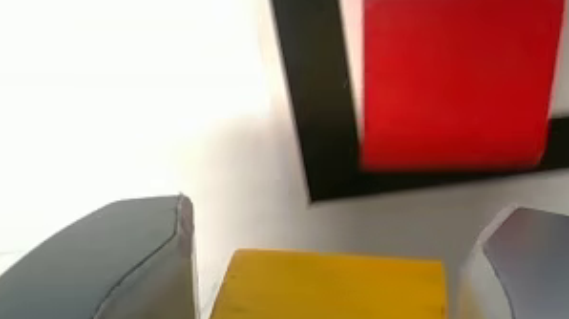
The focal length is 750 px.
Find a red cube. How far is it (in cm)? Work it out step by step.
Pixel: (461, 23)
Edges: (363, 57), (556, 57)
Size in the image = 556 − 363 = 193 px
Physical size ≈ 3.9 cm
Distance from the camera = focal length × physical size / size in the image = 750 × 3.9 / 193 = 15.2 cm
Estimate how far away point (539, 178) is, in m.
0.212
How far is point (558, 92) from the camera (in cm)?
19.8
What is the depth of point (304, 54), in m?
0.205
